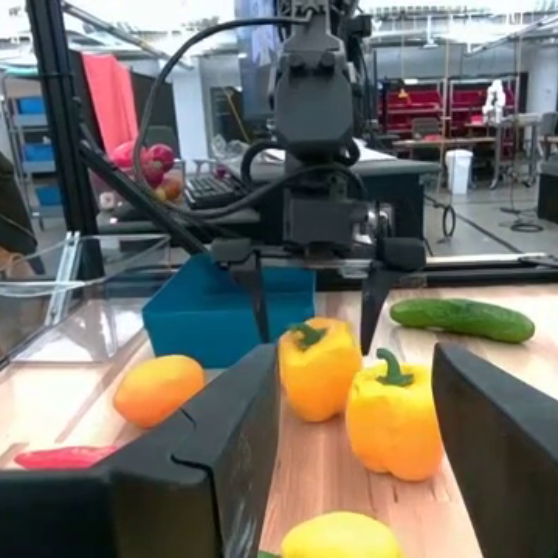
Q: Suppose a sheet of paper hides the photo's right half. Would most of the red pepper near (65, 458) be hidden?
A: no
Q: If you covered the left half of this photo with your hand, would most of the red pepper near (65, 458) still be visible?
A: no
